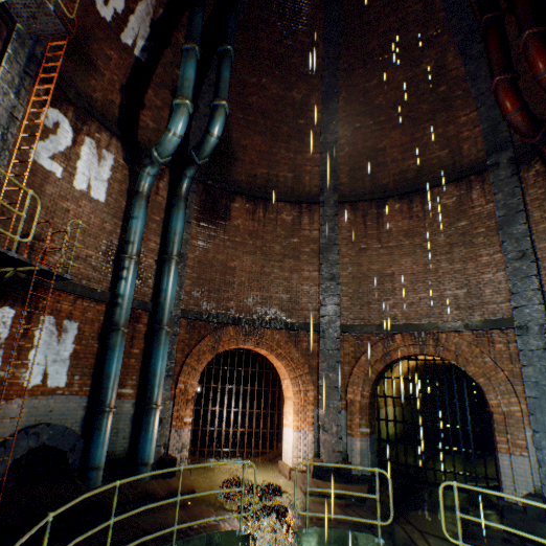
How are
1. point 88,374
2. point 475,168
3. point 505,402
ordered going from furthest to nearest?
point 475,168 > point 505,402 > point 88,374

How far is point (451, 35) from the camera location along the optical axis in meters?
11.8

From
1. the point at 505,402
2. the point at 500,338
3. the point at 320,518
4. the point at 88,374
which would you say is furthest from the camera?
the point at 500,338

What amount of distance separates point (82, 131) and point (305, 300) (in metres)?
8.59

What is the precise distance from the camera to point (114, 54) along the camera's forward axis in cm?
988

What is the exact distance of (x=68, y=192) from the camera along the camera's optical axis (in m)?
8.32

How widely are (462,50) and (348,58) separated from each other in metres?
3.78

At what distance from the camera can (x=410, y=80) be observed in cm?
1273

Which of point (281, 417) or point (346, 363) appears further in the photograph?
point (281, 417)

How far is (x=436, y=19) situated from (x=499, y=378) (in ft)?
37.9

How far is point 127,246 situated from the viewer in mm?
9259

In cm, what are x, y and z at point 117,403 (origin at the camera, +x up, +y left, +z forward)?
(-351, 419, 863)

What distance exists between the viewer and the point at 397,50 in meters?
12.7

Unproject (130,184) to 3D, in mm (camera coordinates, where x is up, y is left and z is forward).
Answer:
(2707, 4415, 10113)

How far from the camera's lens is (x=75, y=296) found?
26.9 ft

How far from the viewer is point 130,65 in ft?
34.0

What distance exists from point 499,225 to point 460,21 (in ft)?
22.2

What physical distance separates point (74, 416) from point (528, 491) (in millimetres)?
11088

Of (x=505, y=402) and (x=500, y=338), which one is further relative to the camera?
(x=500, y=338)

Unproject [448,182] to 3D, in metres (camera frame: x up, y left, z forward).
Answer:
(3.01, -5.83, 11.77)

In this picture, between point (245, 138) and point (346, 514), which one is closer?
point (346, 514)

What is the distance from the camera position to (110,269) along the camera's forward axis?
913 centimetres

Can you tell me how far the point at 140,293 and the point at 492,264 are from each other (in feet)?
34.1
